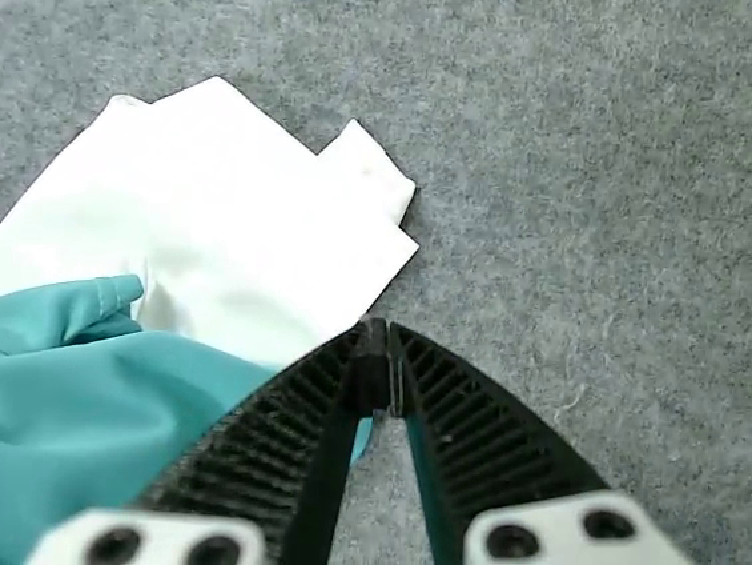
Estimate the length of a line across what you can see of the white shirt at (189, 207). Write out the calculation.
Physical size: about 14.1 cm
Edges: (45, 168), (402, 265)
Size in pixels = sqrt((402 - 45)^2 + (265 - 168)^2) = 370 px
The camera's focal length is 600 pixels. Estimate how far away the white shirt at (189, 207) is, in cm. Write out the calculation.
Distance from the camera = focal length * physical size / size in pixels = 600 * 14.1 / 370 = 22.9 cm
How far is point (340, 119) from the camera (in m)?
0.246
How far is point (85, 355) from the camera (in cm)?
17.6
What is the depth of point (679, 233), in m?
0.245
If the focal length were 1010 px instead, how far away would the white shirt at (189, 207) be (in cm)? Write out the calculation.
Distance from the camera = focal length * physical size / size in pixels = 1010 * 14.1 / 370 = 38.5 cm
